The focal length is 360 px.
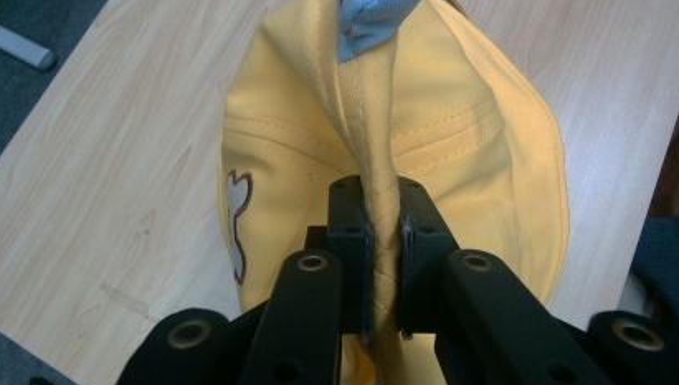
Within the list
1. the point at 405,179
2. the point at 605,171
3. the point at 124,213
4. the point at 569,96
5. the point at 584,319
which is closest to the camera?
the point at 405,179

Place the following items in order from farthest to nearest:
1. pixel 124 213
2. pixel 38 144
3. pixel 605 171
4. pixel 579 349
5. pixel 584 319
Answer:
pixel 38 144
pixel 124 213
pixel 605 171
pixel 584 319
pixel 579 349

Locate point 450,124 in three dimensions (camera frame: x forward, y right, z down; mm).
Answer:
(158, 49, -30)

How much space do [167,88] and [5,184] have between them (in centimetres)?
19.9

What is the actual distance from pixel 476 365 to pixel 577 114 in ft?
1.13

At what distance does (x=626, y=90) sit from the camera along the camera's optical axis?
0.33 metres

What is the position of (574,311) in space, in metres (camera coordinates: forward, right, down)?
(0.288, 0.191, 0.097)

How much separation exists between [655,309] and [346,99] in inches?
14.46

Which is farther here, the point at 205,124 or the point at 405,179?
the point at 205,124

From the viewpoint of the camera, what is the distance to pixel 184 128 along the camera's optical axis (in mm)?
373

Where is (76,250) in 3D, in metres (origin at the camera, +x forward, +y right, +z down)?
(0.353, -0.260, 0.057)

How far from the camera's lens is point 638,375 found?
1.94 inches

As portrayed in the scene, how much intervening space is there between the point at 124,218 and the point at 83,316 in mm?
97

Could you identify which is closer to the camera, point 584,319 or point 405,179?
point 405,179

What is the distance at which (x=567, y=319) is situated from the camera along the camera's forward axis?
28.7cm

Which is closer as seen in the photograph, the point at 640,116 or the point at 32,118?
the point at 640,116

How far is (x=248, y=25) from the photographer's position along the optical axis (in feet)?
1.29

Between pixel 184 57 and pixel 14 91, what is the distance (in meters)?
1.23

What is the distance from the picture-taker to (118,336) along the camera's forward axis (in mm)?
327

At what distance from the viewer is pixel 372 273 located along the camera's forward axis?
3.41 inches

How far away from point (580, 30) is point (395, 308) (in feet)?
1.28

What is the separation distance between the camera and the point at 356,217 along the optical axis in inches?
3.45

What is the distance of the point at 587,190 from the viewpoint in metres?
0.31
